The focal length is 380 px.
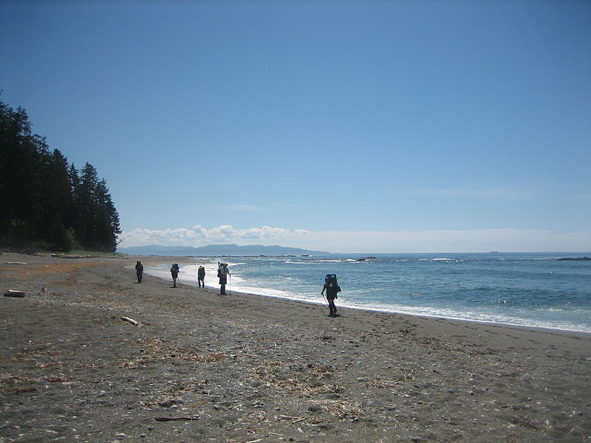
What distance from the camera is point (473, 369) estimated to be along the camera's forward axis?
789 centimetres

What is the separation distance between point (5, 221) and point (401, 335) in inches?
1994

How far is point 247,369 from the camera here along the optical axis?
7.11m

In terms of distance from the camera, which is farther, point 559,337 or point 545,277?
point 545,277

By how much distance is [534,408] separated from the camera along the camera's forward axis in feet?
19.3

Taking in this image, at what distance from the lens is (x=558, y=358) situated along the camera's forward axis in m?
9.34

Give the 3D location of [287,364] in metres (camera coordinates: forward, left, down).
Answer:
(7.59, 0.15, 2.84)

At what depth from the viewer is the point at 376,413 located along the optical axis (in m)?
5.45

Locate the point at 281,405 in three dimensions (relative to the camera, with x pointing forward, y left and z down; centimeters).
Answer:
(556, 21, 268)

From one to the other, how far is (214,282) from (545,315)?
25.4 m

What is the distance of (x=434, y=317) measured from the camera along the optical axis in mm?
16812

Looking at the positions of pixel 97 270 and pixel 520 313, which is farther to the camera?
pixel 97 270

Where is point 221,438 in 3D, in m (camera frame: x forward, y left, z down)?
(4.48, 0.86, 2.55)

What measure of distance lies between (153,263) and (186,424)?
7494 centimetres

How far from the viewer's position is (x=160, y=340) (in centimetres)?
877

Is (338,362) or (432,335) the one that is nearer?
(338,362)

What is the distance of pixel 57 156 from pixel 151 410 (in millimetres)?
76689

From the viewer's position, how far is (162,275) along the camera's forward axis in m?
40.4

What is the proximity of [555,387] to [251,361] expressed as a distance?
5645mm

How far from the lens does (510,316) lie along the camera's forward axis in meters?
17.9

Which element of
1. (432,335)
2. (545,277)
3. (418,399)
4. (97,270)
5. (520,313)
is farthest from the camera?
(545,277)

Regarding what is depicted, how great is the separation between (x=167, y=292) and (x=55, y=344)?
1388 centimetres

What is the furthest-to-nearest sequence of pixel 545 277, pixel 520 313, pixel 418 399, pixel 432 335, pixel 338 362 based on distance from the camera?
pixel 545 277, pixel 520 313, pixel 432 335, pixel 338 362, pixel 418 399
